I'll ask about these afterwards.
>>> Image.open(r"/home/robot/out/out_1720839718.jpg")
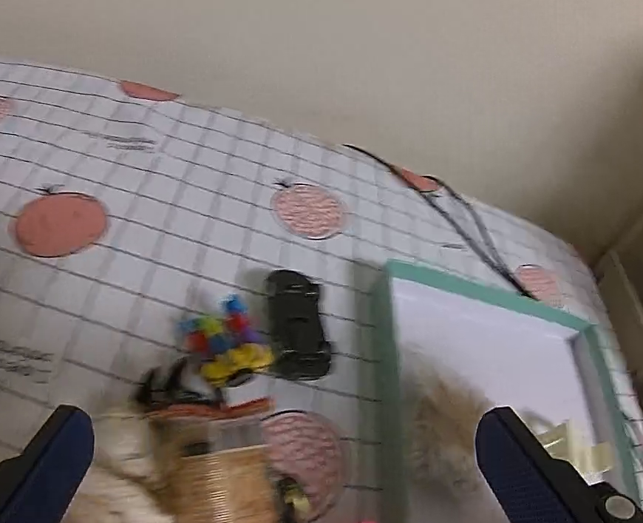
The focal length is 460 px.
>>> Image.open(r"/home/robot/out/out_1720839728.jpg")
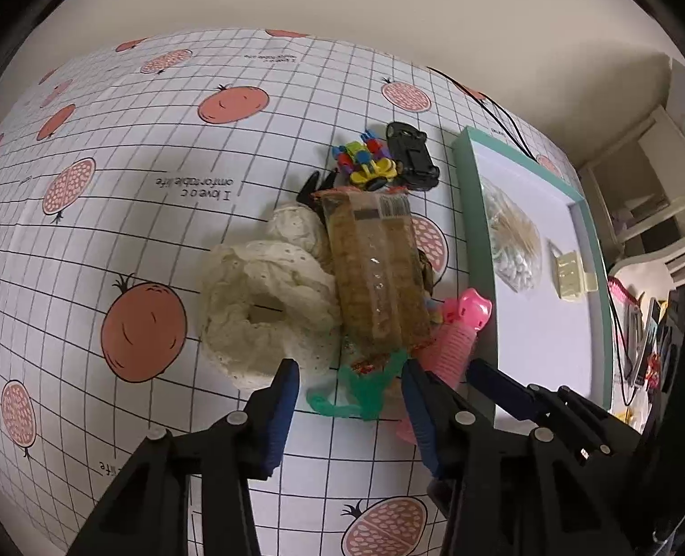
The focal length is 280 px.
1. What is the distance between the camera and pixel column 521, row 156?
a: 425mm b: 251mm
b
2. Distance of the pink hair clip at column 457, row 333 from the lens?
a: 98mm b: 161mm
b
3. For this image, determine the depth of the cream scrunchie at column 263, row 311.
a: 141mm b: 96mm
a
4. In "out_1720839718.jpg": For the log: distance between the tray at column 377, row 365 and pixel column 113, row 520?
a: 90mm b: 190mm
b
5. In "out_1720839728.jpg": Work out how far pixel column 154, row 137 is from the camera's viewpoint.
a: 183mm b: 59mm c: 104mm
a
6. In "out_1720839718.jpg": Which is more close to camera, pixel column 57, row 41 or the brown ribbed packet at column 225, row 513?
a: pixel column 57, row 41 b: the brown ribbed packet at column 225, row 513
b
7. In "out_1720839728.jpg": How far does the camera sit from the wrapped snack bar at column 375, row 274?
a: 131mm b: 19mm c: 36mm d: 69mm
a
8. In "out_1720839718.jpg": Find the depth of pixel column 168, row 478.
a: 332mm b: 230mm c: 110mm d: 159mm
d
